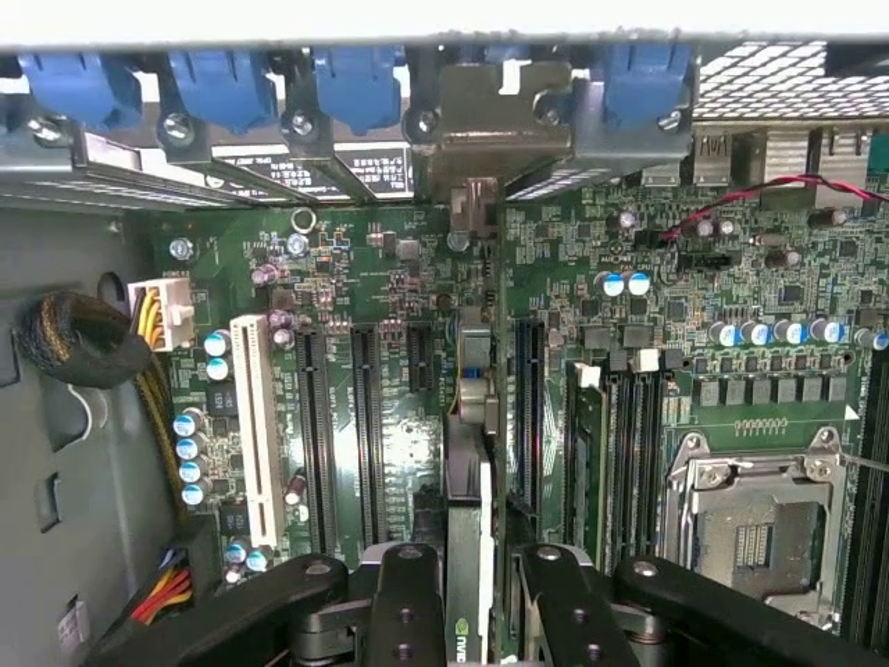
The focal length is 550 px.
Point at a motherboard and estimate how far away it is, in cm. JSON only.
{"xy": [674, 403], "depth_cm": 21.5}
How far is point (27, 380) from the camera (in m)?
0.142
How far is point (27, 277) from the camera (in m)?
0.143
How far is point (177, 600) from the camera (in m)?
0.187
